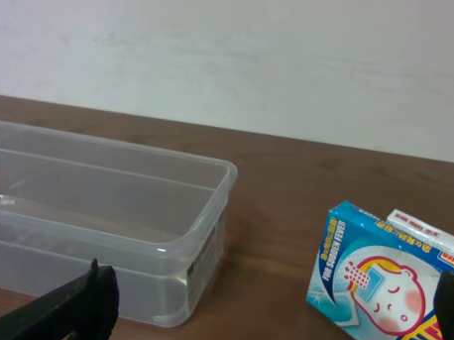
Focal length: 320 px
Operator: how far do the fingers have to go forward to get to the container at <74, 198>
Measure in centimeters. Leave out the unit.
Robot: 24.6
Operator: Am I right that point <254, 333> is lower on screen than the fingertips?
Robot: yes
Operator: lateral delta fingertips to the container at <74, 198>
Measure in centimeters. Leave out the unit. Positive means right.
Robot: -22.9
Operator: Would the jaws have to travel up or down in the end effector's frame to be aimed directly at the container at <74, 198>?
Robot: down
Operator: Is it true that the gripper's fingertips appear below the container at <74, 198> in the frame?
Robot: yes
